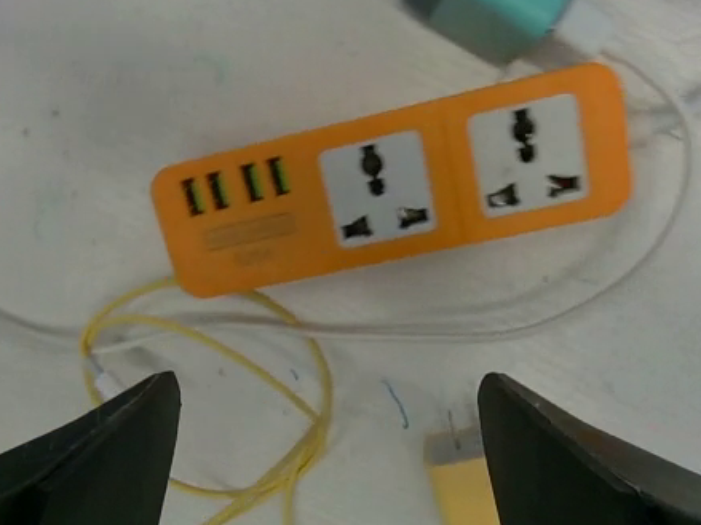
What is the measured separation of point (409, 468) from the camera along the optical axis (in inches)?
10.43

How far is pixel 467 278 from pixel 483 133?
0.215 ft

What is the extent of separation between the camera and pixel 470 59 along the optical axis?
8.94 inches

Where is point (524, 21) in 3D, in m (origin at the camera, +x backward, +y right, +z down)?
(-0.189, 0.050, -0.070)

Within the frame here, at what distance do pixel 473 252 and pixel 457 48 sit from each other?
0.073m

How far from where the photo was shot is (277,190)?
8.09 inches

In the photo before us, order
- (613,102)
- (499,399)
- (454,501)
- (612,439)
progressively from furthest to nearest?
(454,501) > (613,102) > (499,399) > (612,439)

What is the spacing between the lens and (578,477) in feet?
0.288

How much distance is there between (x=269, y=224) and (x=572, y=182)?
0.319 feet

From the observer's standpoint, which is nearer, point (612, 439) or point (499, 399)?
point (612, 439)

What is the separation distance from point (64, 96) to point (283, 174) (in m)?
0.103

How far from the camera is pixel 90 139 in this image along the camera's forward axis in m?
0.246

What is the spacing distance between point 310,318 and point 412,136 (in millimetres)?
90

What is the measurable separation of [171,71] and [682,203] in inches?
7.60

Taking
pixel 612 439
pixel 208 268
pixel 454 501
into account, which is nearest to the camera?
pixel 612 439

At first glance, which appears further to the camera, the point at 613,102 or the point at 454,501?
the point at 454,501

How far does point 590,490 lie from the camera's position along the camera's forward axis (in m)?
0.084

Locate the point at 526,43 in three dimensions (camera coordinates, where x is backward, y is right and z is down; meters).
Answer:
(-0.199, 0.054, -0.067)

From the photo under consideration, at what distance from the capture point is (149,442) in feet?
0.398

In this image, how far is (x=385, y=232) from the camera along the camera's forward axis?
0.207 m

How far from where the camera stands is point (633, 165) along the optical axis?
229 millimetres

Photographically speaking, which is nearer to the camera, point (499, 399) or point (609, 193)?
point (499, 399)

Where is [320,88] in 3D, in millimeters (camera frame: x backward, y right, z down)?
(-233, -11, -63)
